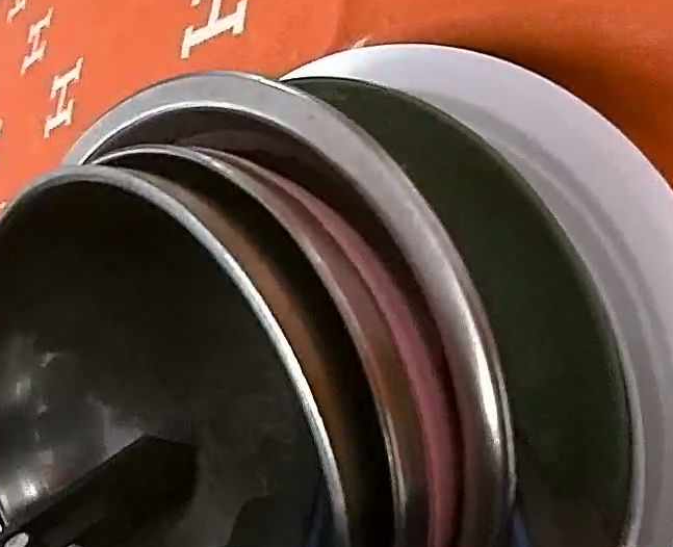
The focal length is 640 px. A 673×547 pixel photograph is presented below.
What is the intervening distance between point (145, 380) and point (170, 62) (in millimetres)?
189

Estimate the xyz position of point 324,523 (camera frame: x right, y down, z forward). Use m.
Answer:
(-0.002, 0.038, 0.091)

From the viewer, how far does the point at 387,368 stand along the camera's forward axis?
0.289ft

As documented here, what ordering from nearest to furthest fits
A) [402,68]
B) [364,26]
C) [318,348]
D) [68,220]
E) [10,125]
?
[318,348] < [68,220] < [402,68] < [364,26] < [10,125]

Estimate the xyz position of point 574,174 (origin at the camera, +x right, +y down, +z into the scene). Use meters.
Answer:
(0.052, -0.022, 0.132)

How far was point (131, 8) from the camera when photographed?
0.328 m

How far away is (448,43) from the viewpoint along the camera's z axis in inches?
7.12

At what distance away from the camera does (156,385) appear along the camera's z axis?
15.5 cm

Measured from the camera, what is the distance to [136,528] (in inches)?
5.82

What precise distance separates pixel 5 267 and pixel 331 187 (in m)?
0.080

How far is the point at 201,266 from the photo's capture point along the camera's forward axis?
145 mm

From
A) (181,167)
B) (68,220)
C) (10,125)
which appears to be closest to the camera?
(181,167)

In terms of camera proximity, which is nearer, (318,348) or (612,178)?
(318,348)

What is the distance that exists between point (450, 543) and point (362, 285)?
42 millimetres

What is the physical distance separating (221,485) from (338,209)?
0.086 m

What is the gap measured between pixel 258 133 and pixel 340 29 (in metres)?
0.113

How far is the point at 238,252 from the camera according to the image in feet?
0.297

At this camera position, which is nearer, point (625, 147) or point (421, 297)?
point (421, 297)

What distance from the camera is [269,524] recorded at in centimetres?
9.0

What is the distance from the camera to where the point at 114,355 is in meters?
0.153

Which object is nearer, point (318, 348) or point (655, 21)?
point (318, 348)

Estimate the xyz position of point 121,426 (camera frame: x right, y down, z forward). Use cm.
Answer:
(-5.7, 3.9, 15.6)

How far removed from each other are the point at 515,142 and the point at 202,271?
79 mm
